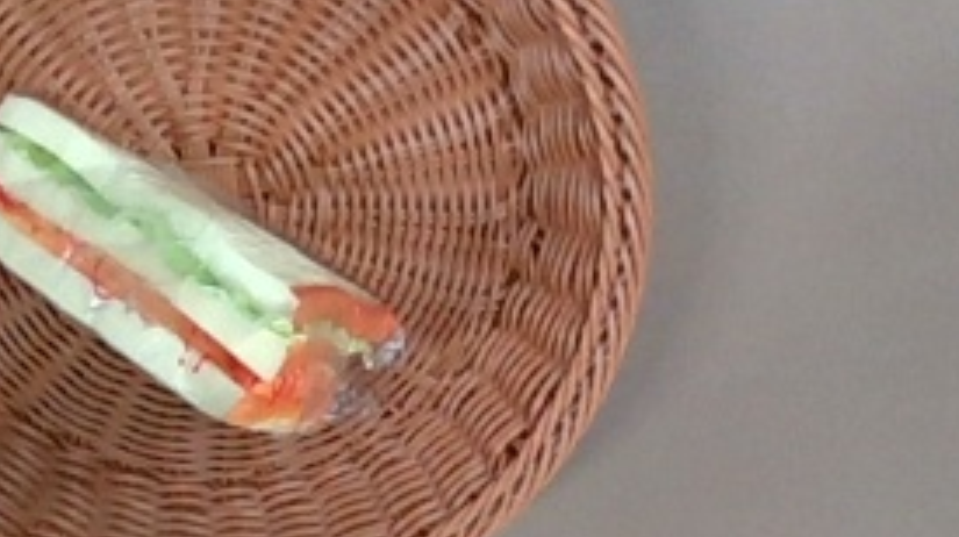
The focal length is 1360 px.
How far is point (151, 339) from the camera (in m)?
0.42
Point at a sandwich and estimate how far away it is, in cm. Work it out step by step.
Location: (176, 270)
Endpoints: (120, 353), (216, 203)
Size in the image = sqrt((216 - 120)**2 + (353 - 203)**2) = 178 px
Actual size ~ 5.6 cm
Depth = focal length * actual size / size in the image = 1360 * 5.6 / 178 = 42.8 cm
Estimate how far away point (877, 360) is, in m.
0.52
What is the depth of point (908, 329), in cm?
51.5
